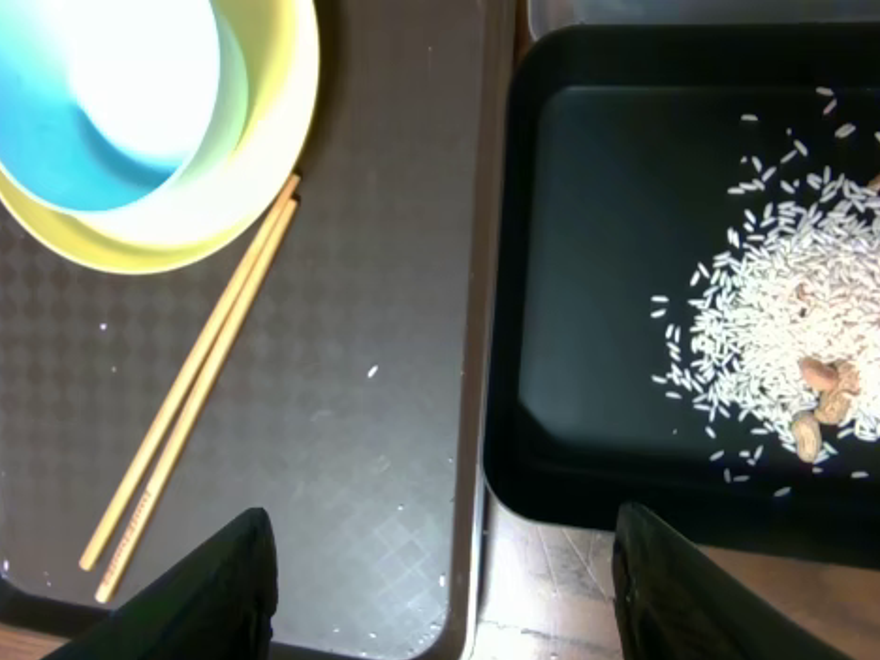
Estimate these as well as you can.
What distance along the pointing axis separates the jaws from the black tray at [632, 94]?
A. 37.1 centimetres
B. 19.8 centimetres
B
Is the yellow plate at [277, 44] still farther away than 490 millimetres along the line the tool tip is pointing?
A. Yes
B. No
B
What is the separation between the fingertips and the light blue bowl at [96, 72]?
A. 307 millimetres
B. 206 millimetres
A
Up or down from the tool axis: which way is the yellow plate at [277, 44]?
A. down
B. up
B
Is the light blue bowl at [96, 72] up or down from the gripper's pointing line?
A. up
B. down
A
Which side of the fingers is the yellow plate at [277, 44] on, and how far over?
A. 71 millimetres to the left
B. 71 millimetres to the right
A
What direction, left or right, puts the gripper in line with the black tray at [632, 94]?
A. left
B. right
B
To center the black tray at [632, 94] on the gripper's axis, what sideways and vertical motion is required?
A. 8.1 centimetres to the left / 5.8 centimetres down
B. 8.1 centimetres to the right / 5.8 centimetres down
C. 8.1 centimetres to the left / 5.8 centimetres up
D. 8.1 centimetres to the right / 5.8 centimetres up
D
